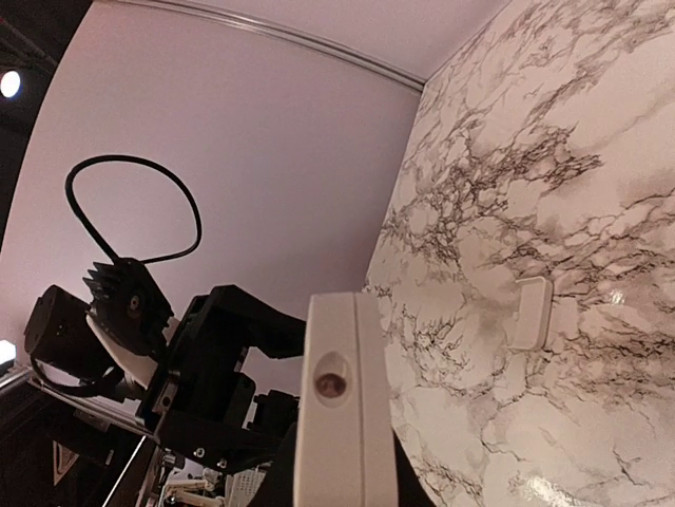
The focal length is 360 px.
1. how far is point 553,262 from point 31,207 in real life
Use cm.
104.0 cm
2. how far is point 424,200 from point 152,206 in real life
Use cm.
58.3 cm
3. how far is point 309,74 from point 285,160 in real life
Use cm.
22.6 cm
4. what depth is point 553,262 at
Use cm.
24.2 cm
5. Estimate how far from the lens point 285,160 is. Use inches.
31.4 in
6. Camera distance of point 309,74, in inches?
31.7 in
